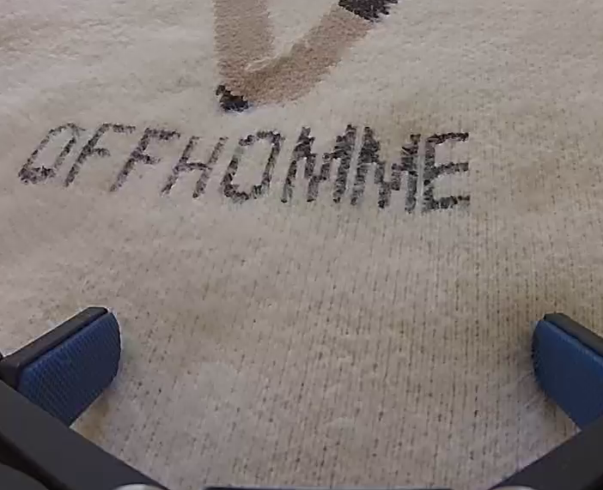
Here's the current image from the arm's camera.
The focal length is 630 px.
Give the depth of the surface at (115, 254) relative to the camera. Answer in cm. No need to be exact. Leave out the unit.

18

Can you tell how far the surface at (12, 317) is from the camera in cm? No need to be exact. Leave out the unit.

16

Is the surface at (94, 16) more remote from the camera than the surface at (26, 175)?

yep

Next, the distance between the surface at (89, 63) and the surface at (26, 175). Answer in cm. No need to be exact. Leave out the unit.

8

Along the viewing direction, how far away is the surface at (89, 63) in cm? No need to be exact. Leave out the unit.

26

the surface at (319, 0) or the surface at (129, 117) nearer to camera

surface at (129, 117)

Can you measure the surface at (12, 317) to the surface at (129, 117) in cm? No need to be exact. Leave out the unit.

9

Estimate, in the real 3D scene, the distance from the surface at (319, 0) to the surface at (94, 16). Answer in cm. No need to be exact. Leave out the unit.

11

